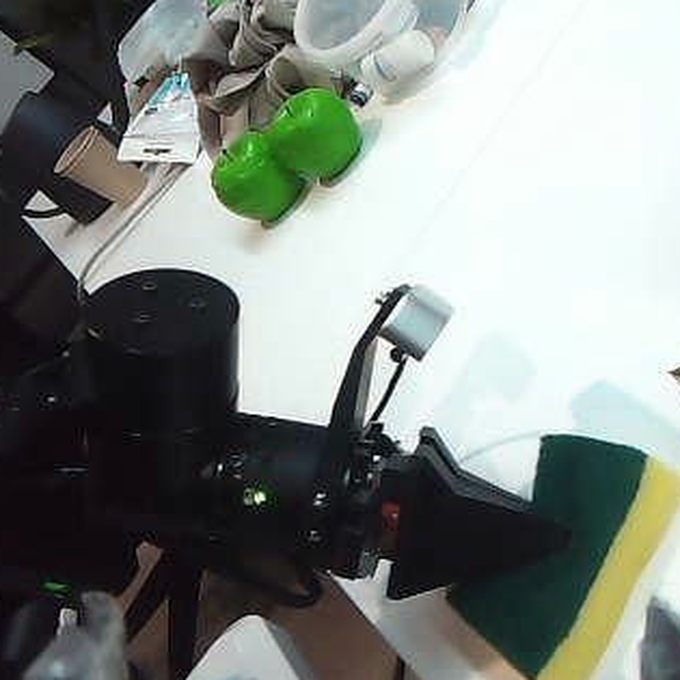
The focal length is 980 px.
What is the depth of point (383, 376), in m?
0.64
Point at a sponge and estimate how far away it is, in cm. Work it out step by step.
Position in the image: (590, 564)
Endpoints: (505, 658), (636, 447)
Size in the image = sqrt((636 - 505)**2 + (658 - 447)**2) = 248 px
Physical size ~ 10.5 cm
Depth = focal length * physical size / size in the image = 980 * 10.5 / 248 = 41.5 cm
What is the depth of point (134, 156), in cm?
132.3
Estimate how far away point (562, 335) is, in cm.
54.2
